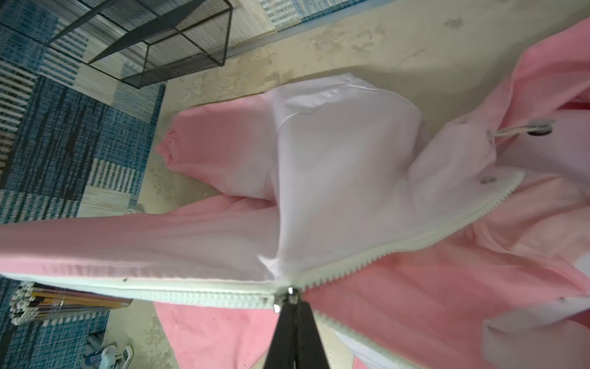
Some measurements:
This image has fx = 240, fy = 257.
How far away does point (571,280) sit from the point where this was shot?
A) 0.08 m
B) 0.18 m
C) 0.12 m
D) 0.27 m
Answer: B
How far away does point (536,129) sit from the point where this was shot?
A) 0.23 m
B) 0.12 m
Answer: A
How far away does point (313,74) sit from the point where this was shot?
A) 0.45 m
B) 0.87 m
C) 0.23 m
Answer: A
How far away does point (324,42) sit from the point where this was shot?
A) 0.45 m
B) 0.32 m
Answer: A
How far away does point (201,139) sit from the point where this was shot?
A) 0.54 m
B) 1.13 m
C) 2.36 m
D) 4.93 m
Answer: A
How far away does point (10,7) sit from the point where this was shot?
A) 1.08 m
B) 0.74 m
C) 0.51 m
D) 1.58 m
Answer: C
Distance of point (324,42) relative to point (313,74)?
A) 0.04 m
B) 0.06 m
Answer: B
